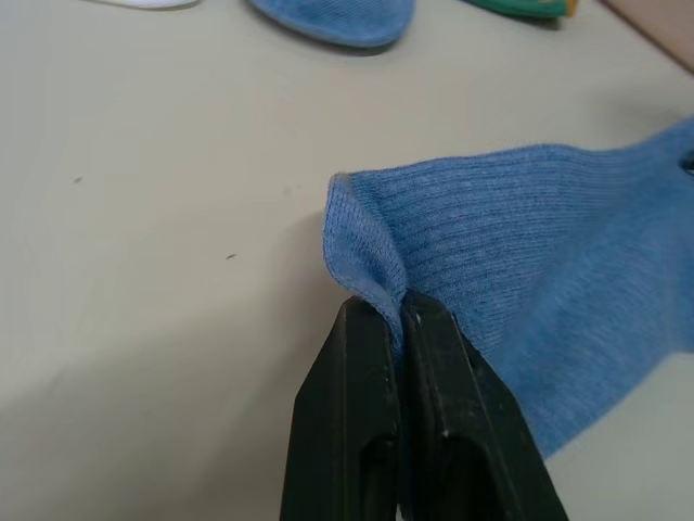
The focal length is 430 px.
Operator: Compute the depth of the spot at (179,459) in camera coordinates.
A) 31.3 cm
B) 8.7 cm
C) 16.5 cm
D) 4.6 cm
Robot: B)
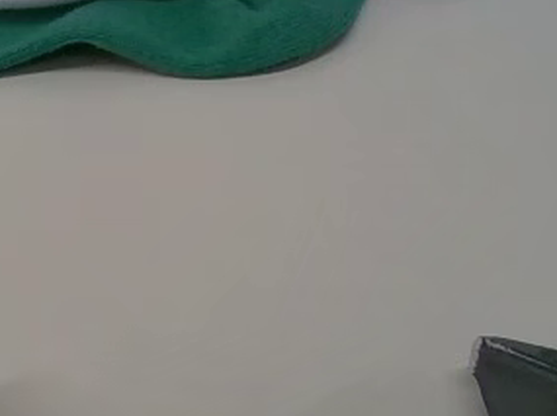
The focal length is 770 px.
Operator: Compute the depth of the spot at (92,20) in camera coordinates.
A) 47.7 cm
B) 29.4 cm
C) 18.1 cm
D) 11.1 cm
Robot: C)
